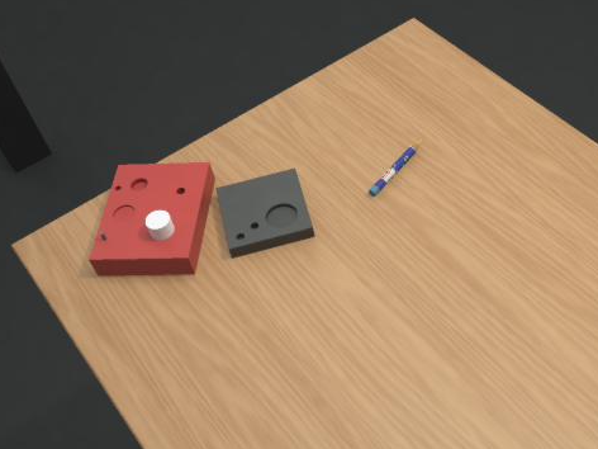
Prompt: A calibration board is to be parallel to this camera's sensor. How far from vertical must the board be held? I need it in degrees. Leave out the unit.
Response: 49

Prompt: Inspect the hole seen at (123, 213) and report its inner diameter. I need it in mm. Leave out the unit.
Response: 26

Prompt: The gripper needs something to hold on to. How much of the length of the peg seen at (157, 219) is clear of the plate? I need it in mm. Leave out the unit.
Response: 20

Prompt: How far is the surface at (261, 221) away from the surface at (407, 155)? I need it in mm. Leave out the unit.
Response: 199

